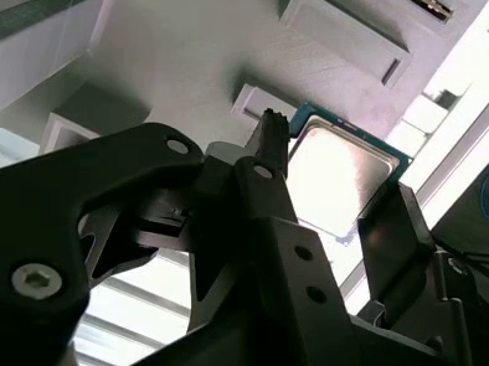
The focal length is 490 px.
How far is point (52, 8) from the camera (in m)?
0.171
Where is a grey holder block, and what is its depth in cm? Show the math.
Pixel: (310, 15)
Opposite edges: (289, 2), (404, 72)
Size in pixels = sqrt((404 - 289)**2 + (72 - 2)**2) = 135 px
True size ~ 5.9 cm
Distance from the camera = focal length * true size / size in pixels = 490 * 5.9 / 135 = 21.4 cm
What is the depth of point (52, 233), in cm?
7.5
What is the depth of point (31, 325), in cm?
6.3
